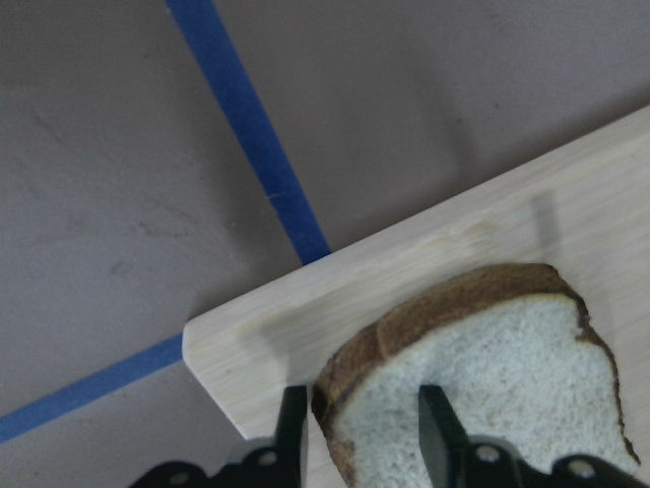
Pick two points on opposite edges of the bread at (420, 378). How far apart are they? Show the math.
Real size ≈ 10.2 cm
Endpoints: (314, 386), (614, 365)
Size in pixels = √((614 - 314)² + (386 - 365)²) = 301 px
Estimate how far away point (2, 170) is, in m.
0.12
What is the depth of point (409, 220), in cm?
14.9
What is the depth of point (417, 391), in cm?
14.7
